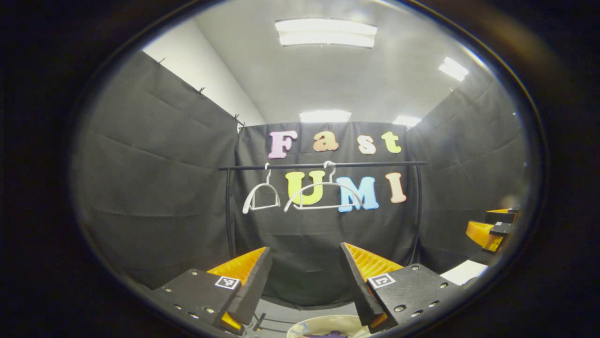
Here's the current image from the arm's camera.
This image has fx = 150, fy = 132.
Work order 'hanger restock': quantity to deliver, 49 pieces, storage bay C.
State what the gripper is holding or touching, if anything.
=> The gripper is open and isn't holding anything.
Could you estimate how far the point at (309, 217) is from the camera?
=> ~1056mm
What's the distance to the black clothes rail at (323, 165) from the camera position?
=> ~586mm
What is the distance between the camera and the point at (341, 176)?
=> ~1156mm
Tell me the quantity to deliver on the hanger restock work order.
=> The quantity to deliver is 49 pieces.
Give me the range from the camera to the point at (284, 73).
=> ~1908mm
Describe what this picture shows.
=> A fisheye view shows an open gripper with black and orange fingers facing a dark rail with pale hangers, in front of black curtains with colourful letters spelling "Fast UMI".
